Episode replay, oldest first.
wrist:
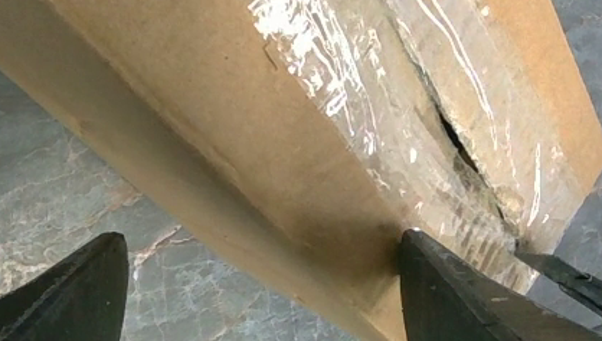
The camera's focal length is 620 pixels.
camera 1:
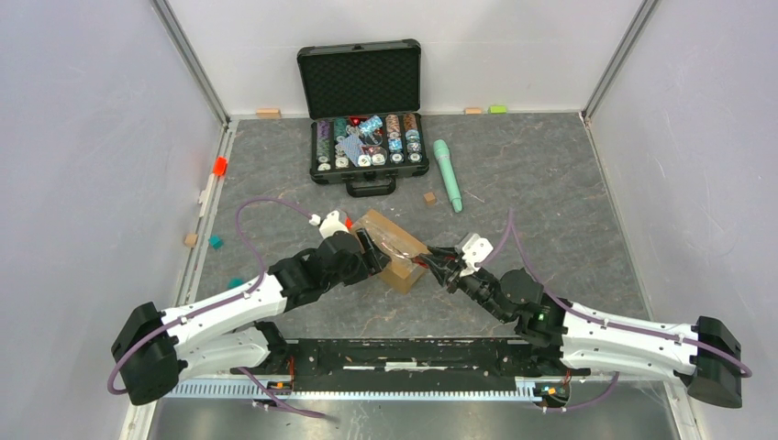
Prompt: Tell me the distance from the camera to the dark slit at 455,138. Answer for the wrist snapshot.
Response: Roughly 149 millimetres from the viewpoint.

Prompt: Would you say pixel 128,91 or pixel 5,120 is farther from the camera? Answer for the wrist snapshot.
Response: It would be pixel 5,120.

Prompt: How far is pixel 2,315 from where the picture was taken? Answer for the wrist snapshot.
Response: 92 millimetres, roughly.

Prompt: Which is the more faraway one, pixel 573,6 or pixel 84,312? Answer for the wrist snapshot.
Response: Pixel 573,6, by depth.

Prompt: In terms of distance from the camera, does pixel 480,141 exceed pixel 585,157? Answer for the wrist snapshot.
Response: no

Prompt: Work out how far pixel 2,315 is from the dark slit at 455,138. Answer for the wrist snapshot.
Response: About 104 millimetres.

